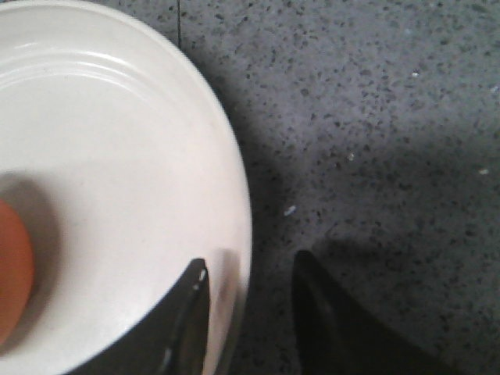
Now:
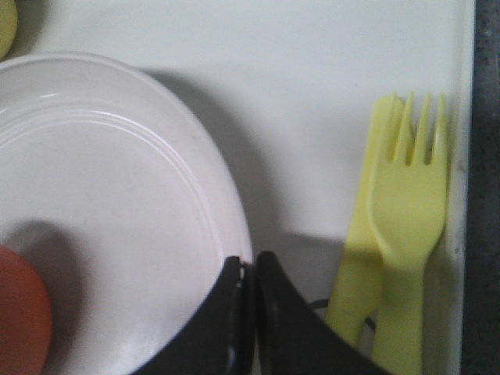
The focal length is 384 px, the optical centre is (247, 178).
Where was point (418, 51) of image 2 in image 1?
out of view
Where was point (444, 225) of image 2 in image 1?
out of view
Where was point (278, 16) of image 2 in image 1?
out of view
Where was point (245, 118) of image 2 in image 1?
out of view
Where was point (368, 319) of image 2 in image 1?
out of view
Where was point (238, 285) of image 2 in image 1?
on the gripper
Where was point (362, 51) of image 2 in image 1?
out of view
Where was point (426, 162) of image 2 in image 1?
out of view
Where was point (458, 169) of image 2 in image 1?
out of view
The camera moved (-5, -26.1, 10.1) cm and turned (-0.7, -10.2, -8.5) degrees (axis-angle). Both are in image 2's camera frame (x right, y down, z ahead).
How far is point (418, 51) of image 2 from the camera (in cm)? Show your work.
Match in image 1: out of view, so can't triangulate
Estimated depth ≈ 14.6 cm
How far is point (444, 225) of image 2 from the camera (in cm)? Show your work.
Match in image 1: out of view, so can't triangulate
Estimated depth ≈ 11.9 cm
